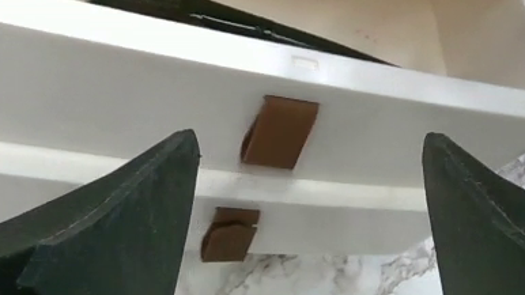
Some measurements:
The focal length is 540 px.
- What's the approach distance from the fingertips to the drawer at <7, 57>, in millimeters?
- 25 millimeters
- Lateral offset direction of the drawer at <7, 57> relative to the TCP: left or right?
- Left
